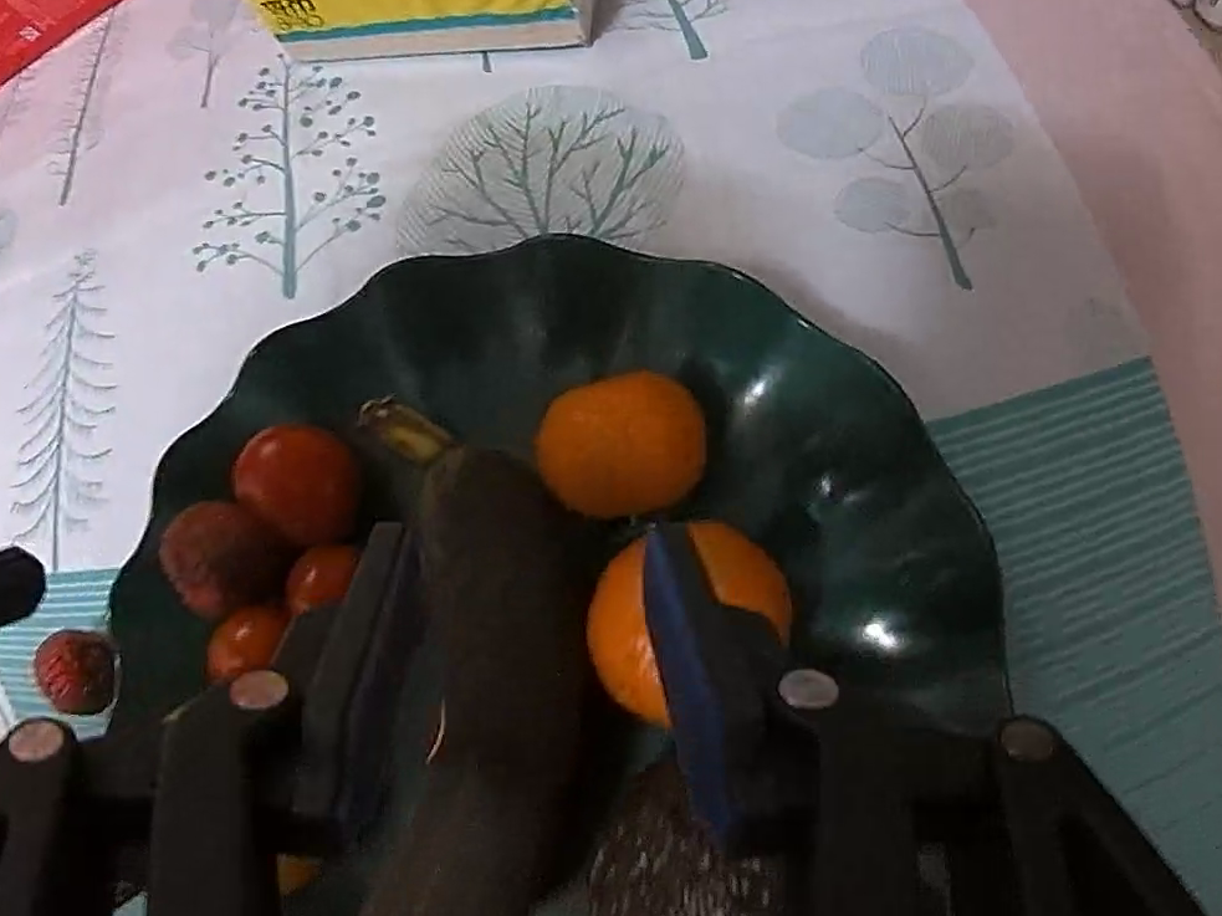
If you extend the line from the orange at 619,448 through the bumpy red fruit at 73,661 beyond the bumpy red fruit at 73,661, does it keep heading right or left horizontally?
left
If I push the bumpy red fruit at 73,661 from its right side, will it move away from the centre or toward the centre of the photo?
away from the centre
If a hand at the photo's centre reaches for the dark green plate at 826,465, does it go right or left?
right
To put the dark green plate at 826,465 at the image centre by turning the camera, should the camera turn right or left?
right
